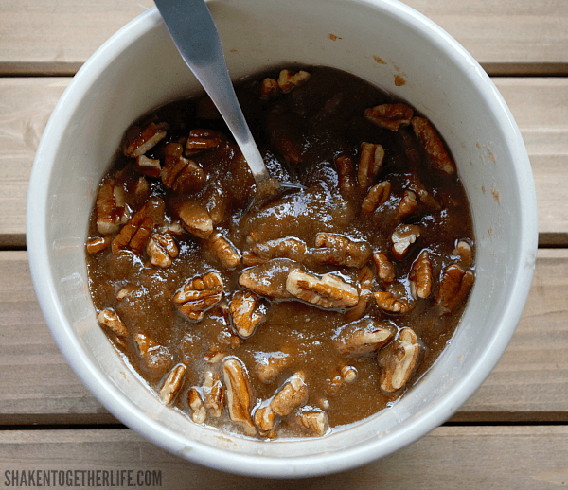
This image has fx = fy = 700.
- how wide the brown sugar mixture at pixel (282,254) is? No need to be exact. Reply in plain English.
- In reality, the brown sugar mixture at pixel (282,254) is 14 centimetres wide.
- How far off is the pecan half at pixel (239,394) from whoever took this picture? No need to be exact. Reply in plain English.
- The pecan half at pixel (239,394) appears at a camera distance of 25 centimetres.
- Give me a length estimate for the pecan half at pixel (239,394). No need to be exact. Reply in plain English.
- The actual length of the pecan half at pixel (239,394) is close to 3 centimetres.
